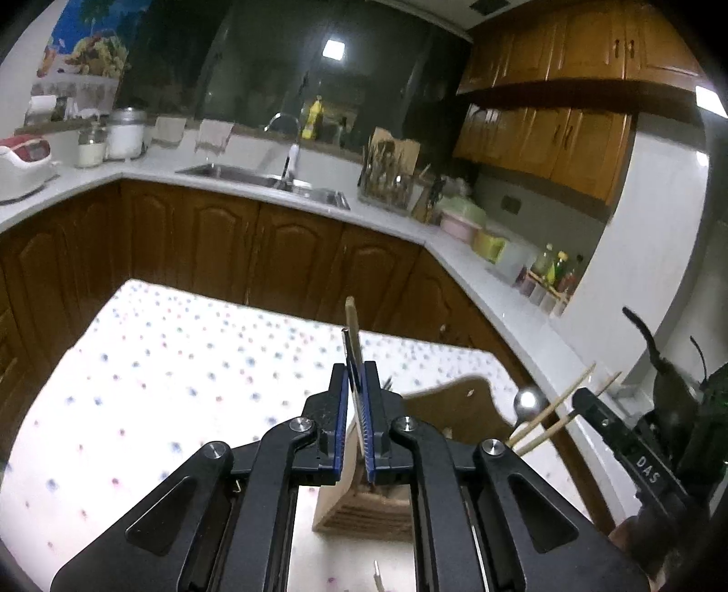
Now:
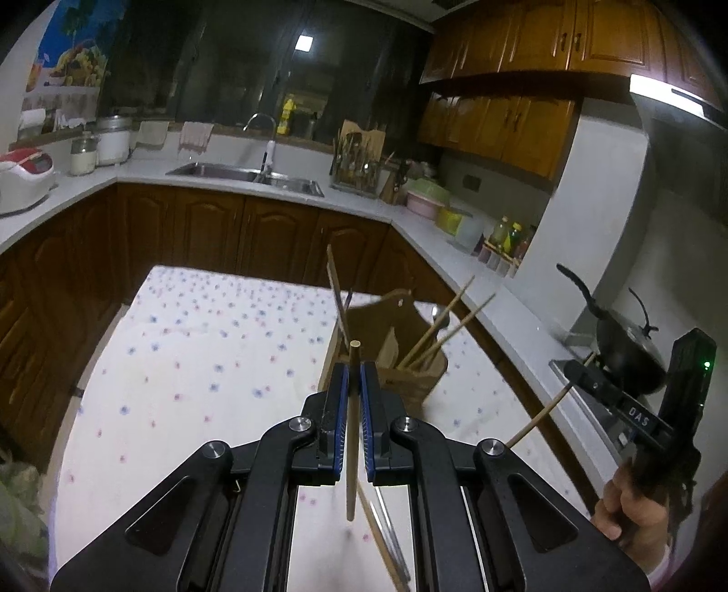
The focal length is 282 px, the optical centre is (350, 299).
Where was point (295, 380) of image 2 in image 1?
hidden
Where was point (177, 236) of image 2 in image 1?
[183, 242]
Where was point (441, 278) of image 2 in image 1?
[483, 315]
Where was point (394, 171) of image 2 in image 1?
[428, 187]
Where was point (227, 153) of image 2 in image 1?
[247, 156]
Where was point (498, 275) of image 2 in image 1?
[542, 312]
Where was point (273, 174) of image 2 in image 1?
[295, 182]
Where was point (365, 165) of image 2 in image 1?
[397, 178]
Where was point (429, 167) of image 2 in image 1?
[464, 185]
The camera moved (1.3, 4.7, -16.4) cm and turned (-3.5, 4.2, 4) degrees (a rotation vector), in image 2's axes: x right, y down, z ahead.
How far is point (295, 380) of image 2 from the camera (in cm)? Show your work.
In image 1: hidden, so can't triangulate
Depth ≈ 41.1 cm
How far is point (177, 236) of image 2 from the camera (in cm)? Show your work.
In image 1: (183, 242)
Lens distortion: too large to triangulate
Depth ≈ 114.6 cm
